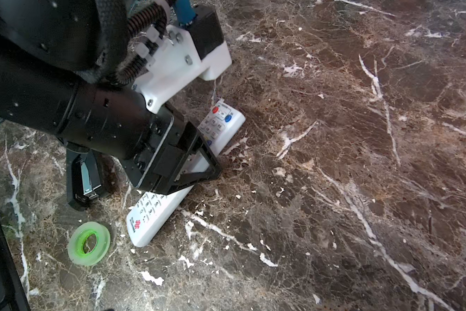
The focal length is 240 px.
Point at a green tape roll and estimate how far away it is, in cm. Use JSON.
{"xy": [92, 228], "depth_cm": 30.5}
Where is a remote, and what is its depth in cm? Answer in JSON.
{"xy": [219, 127], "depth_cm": 26.7}
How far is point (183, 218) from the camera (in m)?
0.298
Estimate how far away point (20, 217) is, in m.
0.352
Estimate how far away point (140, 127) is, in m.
0.195
